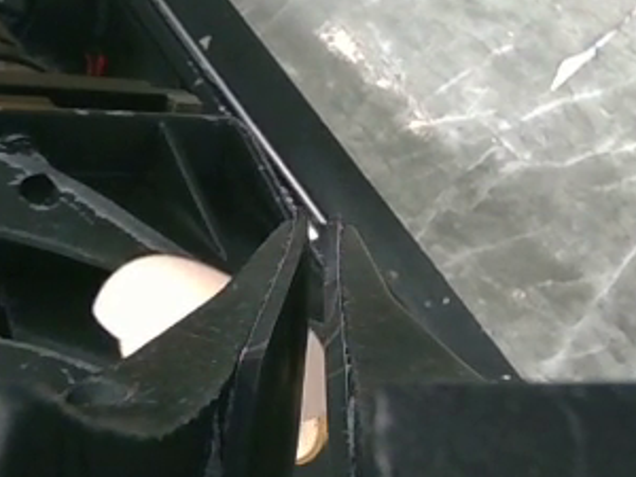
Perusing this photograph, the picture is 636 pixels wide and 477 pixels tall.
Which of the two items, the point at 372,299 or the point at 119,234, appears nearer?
the point at 372,299

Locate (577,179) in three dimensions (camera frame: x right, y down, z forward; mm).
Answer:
(122, -28, 388)

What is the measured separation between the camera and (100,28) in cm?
51.9

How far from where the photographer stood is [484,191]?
0.41 m

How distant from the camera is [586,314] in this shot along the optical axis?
38.7 cm

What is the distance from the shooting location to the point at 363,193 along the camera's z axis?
1.464 feet

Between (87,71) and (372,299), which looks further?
(87,71)

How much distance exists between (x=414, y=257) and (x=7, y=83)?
26.2 centimetres

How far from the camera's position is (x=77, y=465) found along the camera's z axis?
0.155ft

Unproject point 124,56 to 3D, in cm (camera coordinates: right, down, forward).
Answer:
(-12.3, -11.5, 52.1)

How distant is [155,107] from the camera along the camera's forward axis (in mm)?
235

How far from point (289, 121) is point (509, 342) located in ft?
0.56

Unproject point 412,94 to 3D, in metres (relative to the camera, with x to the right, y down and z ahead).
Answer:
(0.049, -0.075, 0.430)

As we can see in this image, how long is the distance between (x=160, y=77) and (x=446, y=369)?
0.45 metres

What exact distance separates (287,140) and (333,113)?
0.110ft

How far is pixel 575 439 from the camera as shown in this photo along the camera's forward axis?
1.32 inches

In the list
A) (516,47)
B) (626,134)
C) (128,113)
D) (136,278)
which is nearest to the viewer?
(136,278)

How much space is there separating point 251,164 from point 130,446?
17.6 cm

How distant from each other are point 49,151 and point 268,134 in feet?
0.91

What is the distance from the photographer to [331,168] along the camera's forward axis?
1.494 feet

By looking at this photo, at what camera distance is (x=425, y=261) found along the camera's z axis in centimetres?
42.9

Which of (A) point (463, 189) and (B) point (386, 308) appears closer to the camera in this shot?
(B) point (386, 308)

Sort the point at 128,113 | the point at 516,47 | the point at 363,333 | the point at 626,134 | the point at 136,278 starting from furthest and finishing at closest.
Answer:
the point at 516,47, the point at 626,134, the point at 128,113, the point at 136,278, the point at 363,333
